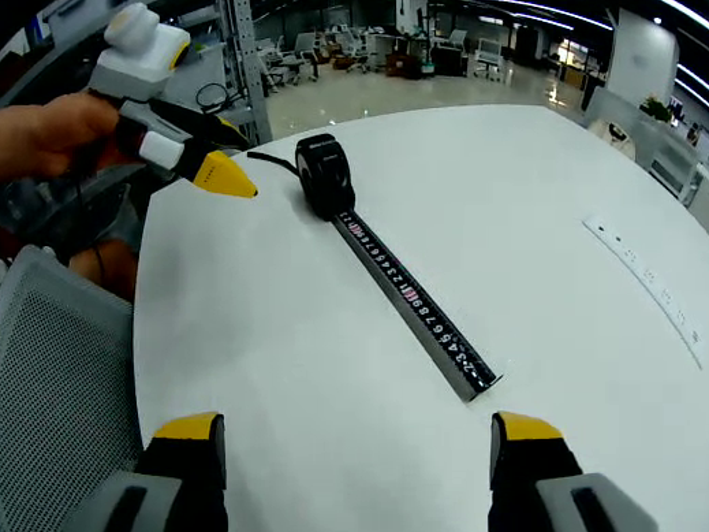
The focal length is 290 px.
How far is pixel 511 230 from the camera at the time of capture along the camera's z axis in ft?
1.012

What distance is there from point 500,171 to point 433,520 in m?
0.455

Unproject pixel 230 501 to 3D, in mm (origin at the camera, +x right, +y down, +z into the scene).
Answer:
(-92, 167, 142)

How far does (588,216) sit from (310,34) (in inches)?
191.21

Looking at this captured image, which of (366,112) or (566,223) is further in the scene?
(366,112)

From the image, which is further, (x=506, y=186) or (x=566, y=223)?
(x=506, y=186)

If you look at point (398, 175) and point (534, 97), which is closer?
point (398, 175)

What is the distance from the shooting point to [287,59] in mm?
3633

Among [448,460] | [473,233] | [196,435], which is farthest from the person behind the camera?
[473,233]

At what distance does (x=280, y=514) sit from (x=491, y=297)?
9.98 inches

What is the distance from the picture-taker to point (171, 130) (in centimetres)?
15.5

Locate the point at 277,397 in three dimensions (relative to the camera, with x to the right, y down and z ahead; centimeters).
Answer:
(-5.9, 9.9, 19.9)

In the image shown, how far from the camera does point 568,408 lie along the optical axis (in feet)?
0.553

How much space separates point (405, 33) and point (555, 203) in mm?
5094

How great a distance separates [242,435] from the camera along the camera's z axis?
178mm

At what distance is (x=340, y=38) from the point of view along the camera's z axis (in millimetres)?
4155

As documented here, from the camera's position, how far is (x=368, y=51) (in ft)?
13.176

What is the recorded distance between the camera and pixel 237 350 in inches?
8.93

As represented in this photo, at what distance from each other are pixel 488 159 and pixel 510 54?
6.798m

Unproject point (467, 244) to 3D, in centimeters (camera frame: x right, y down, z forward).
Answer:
(12.2, -2.5, 29.6)

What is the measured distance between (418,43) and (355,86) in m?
1.537

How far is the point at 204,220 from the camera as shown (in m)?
0.356

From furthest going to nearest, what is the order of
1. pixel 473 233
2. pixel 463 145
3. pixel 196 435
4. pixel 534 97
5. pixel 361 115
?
pixel 534 97 > pixel 361 115 > pixel 463 145 > pixel 473 233 > pixel 196 435
